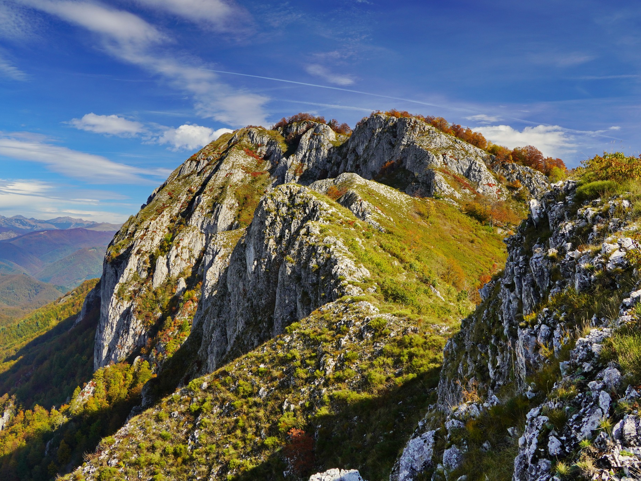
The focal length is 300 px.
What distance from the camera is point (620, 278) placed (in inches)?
279

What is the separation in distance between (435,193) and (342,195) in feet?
69.6

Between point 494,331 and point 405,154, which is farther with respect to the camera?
point 405,154

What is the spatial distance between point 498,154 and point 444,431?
79.8 m

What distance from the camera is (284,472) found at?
49.1 ft

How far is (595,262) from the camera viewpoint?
7696 mm

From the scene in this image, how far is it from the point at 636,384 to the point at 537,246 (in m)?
7.88

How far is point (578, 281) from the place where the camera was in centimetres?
791

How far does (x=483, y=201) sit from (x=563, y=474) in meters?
66.4

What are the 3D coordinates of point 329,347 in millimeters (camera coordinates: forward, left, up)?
(20632, -656, -7429)

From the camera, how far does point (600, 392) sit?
4.76 meters

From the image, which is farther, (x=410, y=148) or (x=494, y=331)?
(x=410, y=148)

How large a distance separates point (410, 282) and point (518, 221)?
42.2 metres

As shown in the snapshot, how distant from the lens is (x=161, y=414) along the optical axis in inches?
814

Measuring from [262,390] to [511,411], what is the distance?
16285 mm

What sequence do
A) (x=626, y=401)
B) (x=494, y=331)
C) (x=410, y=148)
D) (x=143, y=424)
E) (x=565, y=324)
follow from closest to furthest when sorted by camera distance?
(x=626, y=401), (x=565, y=324), (x=494, y=331), (x=143, y=424), (x=410, y=148)

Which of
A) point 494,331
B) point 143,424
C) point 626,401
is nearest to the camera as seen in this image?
point 626,401

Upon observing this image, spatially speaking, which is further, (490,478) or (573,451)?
(490,478)

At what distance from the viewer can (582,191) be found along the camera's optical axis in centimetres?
1085

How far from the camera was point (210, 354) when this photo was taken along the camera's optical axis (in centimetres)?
4854

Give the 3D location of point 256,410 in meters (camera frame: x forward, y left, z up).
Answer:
(18.54, 3.93, -10.52)

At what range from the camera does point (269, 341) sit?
82.3ft

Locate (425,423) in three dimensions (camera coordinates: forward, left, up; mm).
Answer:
(10177, -3669, -6343)
